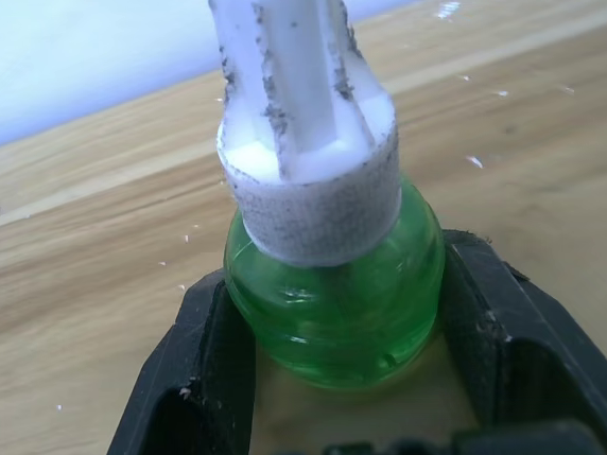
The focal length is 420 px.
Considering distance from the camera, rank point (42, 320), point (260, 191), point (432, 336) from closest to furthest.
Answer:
point (260, 191)
point (432, 336)
point (42, 320)

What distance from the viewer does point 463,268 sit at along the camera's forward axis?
0.073 metres

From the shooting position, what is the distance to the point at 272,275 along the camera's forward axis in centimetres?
6.9

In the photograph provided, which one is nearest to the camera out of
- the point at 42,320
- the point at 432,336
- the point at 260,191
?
the point at 260,191

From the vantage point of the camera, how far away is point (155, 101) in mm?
216

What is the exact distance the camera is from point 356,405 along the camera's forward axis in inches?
3.38

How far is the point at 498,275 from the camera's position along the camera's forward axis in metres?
0.070

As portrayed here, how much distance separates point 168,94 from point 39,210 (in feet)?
0.286

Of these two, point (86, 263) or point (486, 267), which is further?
point (86, 263)

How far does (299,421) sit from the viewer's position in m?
0.087

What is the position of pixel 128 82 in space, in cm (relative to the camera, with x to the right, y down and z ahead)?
(-9.4, -7.8, 22.5)

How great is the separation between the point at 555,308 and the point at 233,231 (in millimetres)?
56

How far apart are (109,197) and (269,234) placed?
126mm

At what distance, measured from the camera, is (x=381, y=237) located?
6.4cm

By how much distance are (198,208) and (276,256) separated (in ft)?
0.283

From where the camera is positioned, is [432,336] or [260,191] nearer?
[260,191]

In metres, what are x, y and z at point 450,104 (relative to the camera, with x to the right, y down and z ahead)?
(0.048, -0.040, 0.138)

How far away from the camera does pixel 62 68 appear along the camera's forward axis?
0.712 ft

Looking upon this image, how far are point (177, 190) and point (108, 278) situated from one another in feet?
0.137

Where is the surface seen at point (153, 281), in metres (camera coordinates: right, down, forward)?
(-0.045, 0.016, 0.126)

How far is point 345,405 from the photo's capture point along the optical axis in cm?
8.6

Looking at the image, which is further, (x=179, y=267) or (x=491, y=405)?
(x=179, y=267)

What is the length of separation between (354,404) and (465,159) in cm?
7.5
